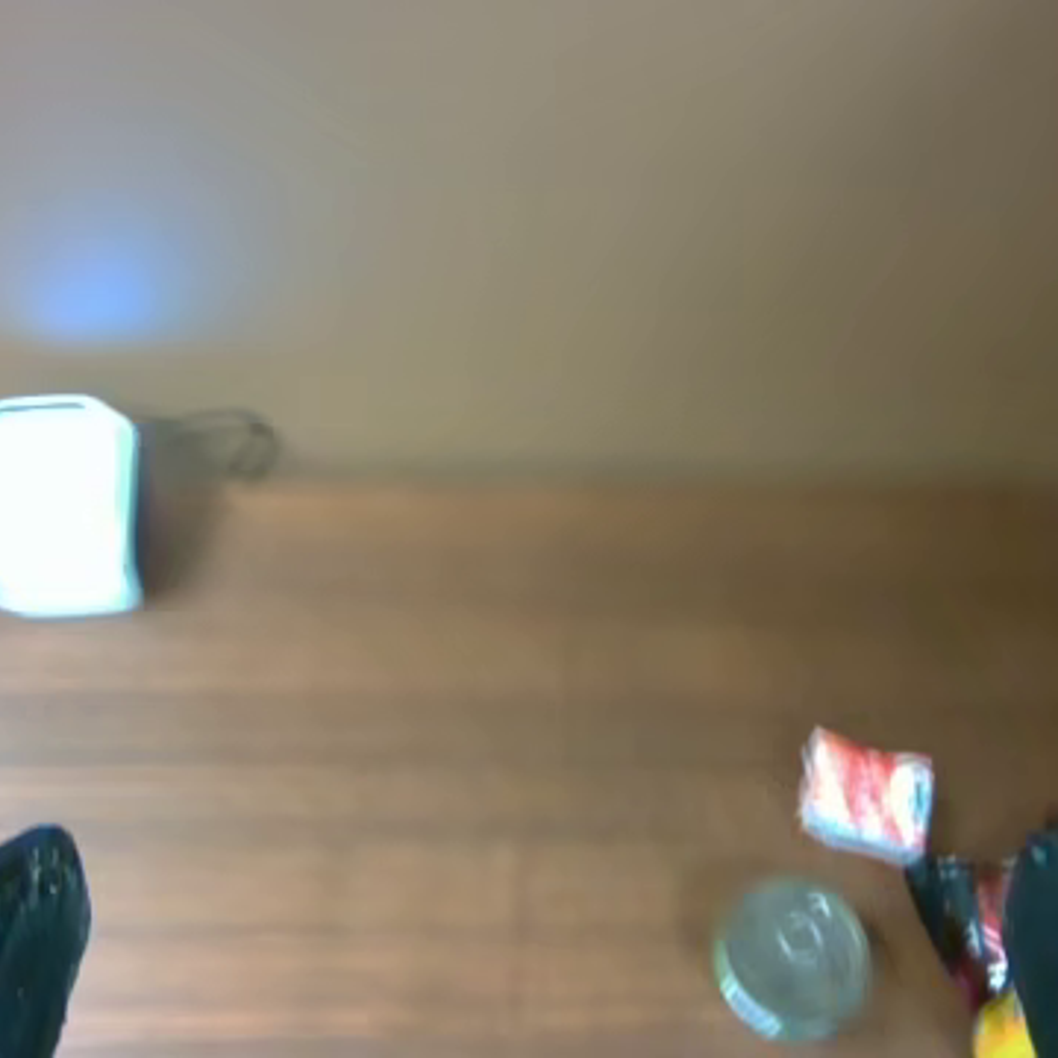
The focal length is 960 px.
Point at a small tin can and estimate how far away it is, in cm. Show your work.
Position in the image: (794, 941)
Opposite edges: (715, 959), (868, 959)
Size in pixels = 868 − 715 = 153 px
True size ≈ 8.0 cm
Distance = focal length × true size ÷ size in pixels = 960 × 8.0 ÷ 153 = 50.2 cm
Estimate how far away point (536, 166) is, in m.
0.574
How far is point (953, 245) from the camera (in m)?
0.634
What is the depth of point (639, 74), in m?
0.537
